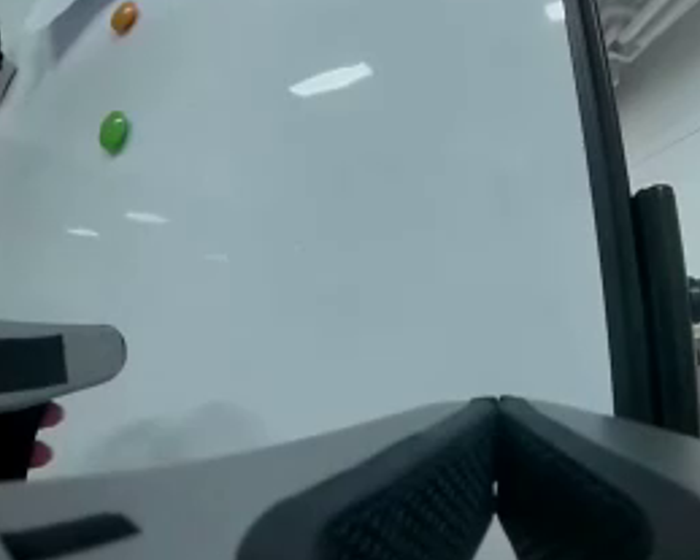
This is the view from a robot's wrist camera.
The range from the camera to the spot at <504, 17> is 19.6 cm.
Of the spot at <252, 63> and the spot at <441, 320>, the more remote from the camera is the spot at <252, 63>.
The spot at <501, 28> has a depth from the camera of 19.7 cm.
